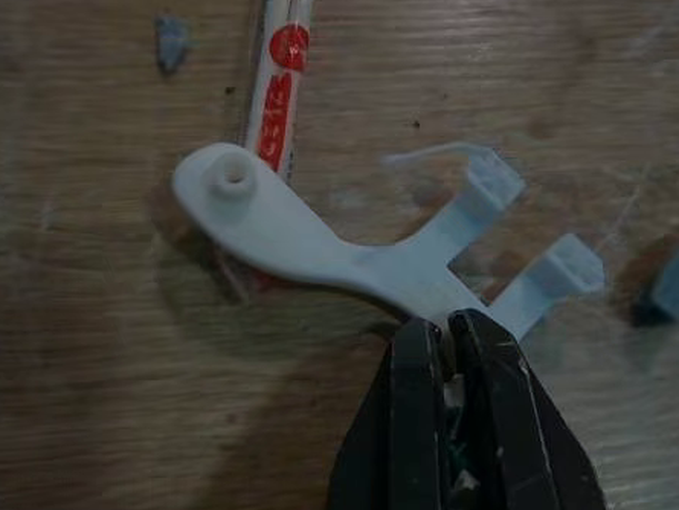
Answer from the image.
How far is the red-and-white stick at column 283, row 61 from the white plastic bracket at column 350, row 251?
4.3 cm
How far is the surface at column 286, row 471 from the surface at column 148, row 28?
8.8 cm
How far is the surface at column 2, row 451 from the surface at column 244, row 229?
5.2 cm
